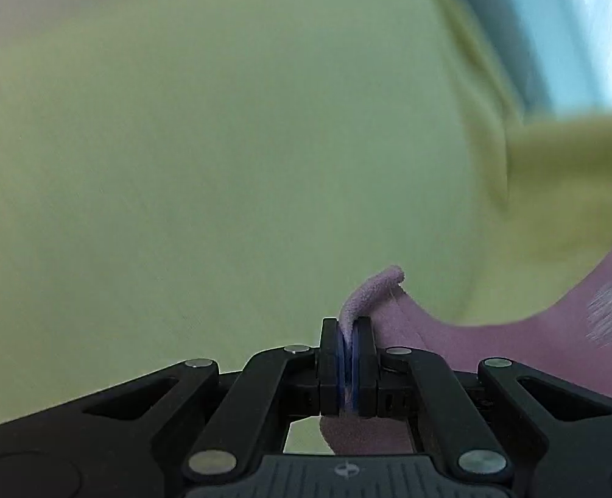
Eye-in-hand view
Input: Under 70 cm from the camera, point (405, 55)?
Output: yes
Input: Calculate the distance from point (411, 11) to point (470, 466).
Output: approximately 50.8 cm
Input: what is distance of point (450, 226) to the camera
Output: approximately 47.4 cm
Input: Under 8 cm from the camera, point (470, 466)?
Output: yes
Input: Need depth of point (170, 421) from the camera.
Output: approximately 7.3 cm
Input: How far is point (495, 152) from me, looking through this camera?
Output: approximately 54.0 cm
Input: From this vantage point, how far off is point (411, 11)?
Output: approximately 45.7 cm
